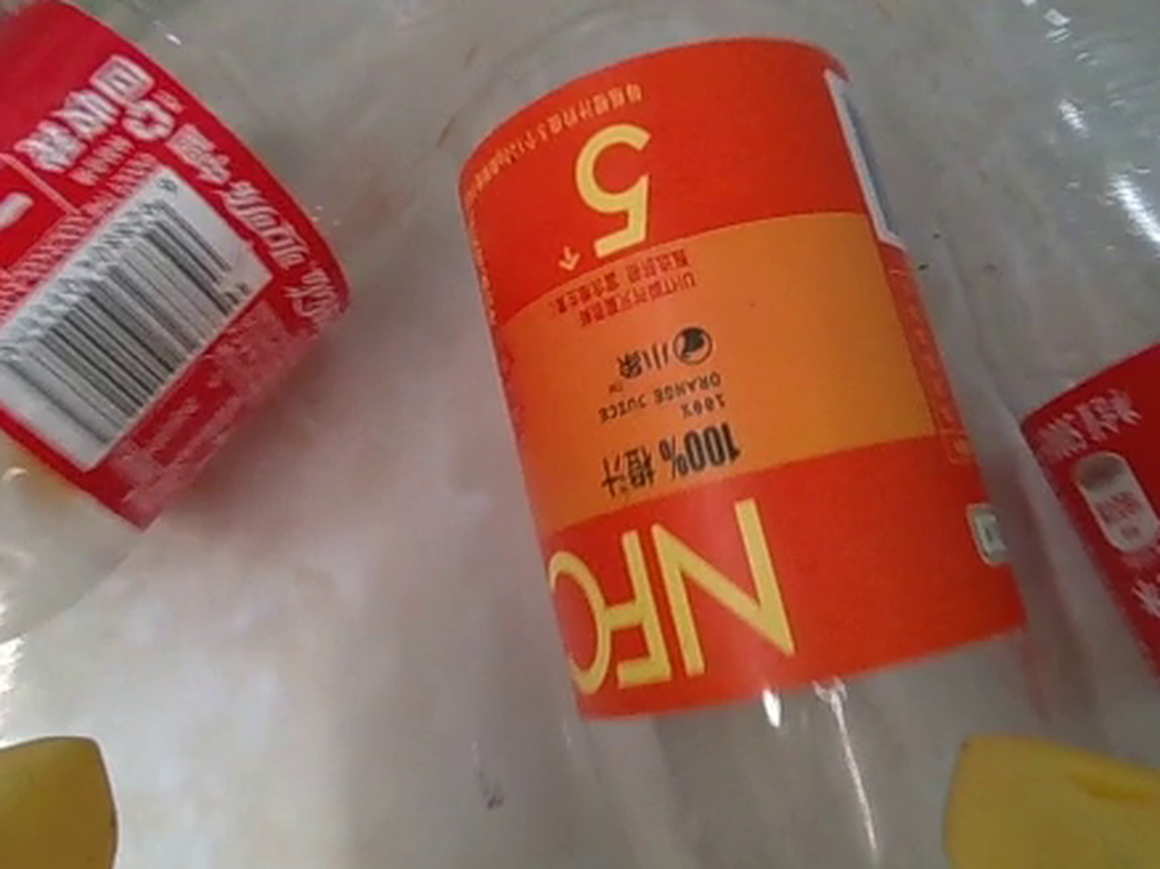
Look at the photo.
breadth of the orange-label bottle at (737, 388): 5.2 cm.
the orange-label bottle at (737, 388) size along longest axis: 7.4 cm.
lens-to-orange-label bottle at (737, 388) distance: 11.3 cm.
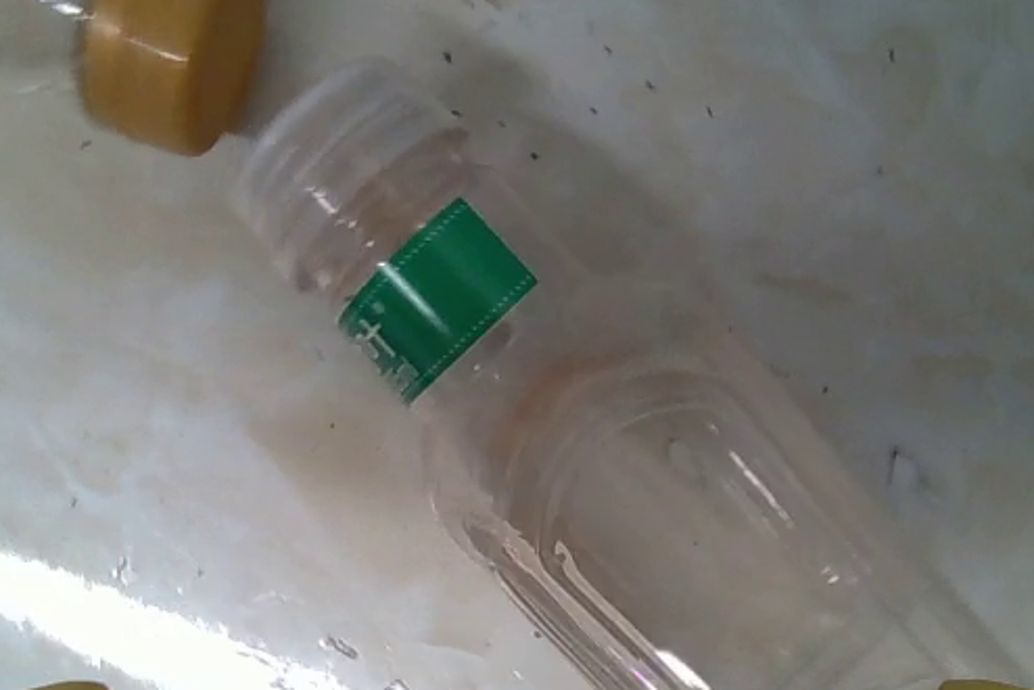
breadth of the green sticker at (439, 297): 1.8 cm.
the green sticker at (439, 297) size along longest axis: 2.8 cm.
lens-to-green sticker at (439, 297) distance: 12.7 cm.
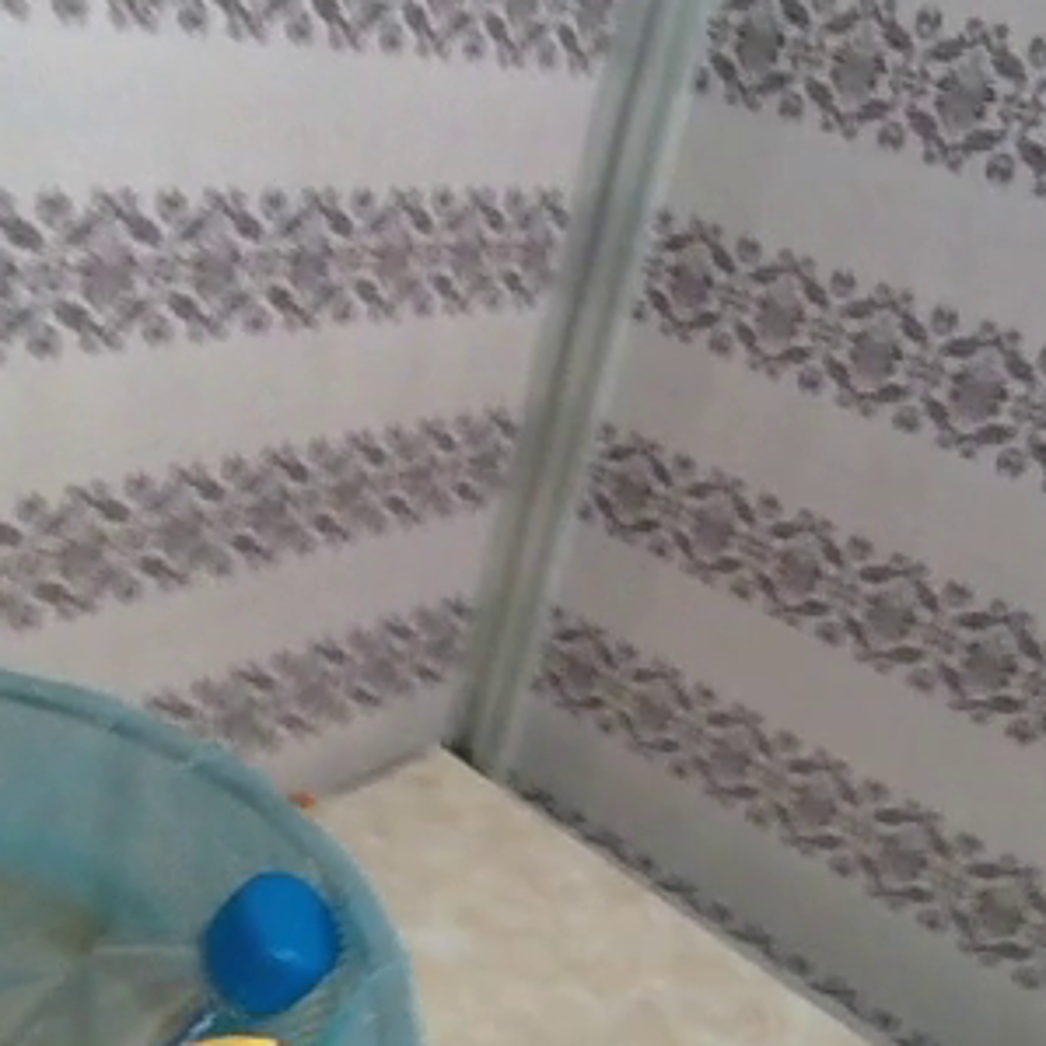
breadth of the blue cap at (267, 946): 3.5 cm.
lens-to-blue cap at (267, 946) distance: 32.7 cm.
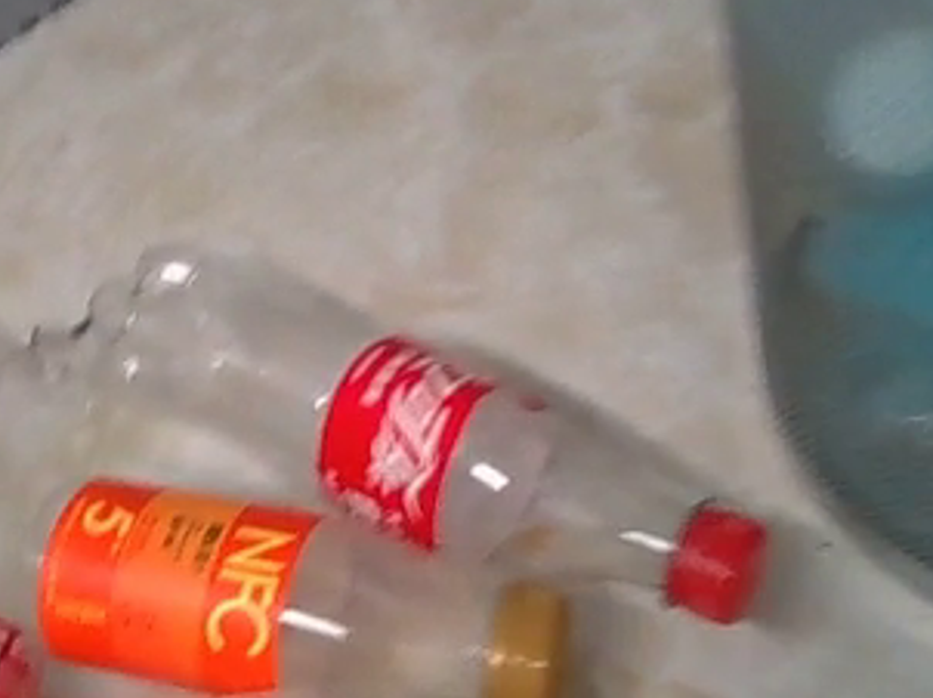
breadth of the orange-labelled bottle at (193, 585): 4.9 cm.
lens-to-orange-labelled bottle at (193, 585) distance: 33.6 cm.
